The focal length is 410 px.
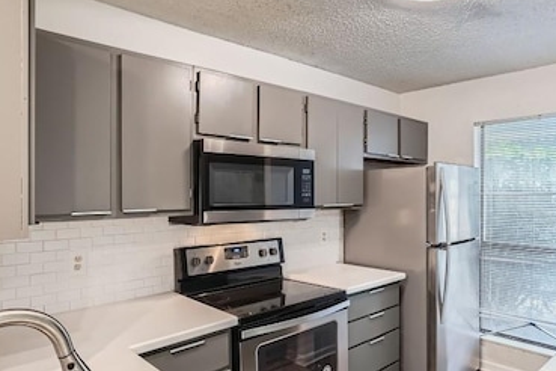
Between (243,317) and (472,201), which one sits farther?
(472,201)

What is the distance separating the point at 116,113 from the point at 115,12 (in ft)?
2.04

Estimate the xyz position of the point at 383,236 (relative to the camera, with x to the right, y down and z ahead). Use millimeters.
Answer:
(840, 398, 3167)

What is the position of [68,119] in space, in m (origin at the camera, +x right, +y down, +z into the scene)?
(-0.91, -0.29, 1.90)

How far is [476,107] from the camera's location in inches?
133

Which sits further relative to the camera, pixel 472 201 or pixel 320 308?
pixel 472 201

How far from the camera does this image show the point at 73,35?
2138 mm

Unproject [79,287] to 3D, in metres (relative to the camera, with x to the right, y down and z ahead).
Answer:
(-1.00, 0.52, 2.18)

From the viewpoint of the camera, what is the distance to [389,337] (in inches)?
115

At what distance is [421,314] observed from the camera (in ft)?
9.46

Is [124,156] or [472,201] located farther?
[472,201]

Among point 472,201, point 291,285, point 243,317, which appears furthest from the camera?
point 472,201

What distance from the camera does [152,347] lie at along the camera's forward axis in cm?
169

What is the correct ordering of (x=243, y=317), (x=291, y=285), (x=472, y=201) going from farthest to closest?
(x=472, y=201)
(x=291, y=285)
(x=243, y=317)

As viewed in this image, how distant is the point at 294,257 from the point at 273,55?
1488 mm

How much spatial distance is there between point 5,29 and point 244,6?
1196mm

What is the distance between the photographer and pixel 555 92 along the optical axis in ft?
9.62

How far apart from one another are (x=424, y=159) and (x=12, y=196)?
3.26 meters

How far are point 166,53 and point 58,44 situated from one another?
667 mm

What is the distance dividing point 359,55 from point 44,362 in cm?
249

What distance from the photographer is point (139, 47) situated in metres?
2.34

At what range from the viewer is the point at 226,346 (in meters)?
1.95

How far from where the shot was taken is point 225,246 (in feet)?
8.59
